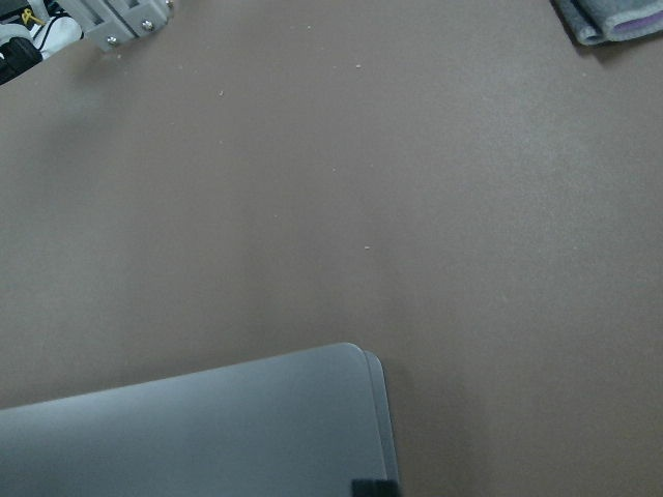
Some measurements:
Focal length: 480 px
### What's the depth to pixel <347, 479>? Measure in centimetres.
20.3 centimetres.

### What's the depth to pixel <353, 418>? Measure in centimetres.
21.1 centimetres.

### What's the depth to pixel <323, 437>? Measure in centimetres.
21.3 centimetres.

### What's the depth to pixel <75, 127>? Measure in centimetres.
37.6 centimetres.

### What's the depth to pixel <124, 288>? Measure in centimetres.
29.7 centimetres.

